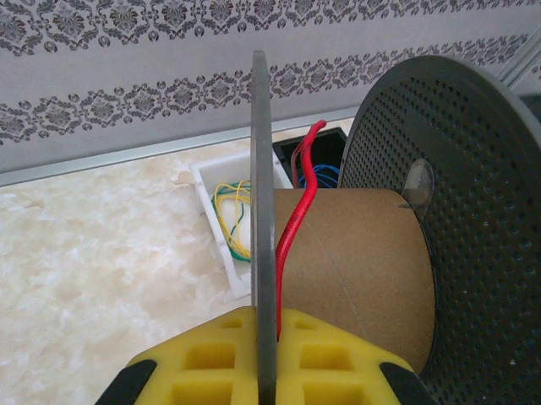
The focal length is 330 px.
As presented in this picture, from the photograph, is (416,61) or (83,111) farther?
(83,111)

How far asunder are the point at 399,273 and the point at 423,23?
0.610 m

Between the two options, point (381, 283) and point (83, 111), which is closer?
point (381, 283)

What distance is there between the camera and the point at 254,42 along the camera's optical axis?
48.4 centimetres

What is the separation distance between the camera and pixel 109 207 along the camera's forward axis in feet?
1.598

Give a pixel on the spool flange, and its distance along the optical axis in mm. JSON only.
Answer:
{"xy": [260, 169], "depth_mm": 67}

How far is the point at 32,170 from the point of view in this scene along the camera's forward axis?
20.43 inches

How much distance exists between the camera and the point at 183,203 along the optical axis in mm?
506

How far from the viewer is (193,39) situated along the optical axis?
0.446 metres

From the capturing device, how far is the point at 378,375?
0.198ft

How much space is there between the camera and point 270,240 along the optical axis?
0.201 ft

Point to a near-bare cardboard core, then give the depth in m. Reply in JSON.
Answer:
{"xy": [355, 261], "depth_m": 0.112}

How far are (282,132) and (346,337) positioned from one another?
22.20 inches

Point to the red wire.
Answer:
(292, 228)

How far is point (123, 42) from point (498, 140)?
0.450m

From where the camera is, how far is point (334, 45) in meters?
0.541

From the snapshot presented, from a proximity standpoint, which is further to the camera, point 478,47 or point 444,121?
point 478,47

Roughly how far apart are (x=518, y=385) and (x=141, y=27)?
0.473 meters

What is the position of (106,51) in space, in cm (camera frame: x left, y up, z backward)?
(20.2, 19.5, -41.8)

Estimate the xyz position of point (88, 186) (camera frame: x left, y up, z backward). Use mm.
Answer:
(267, 29, -500)
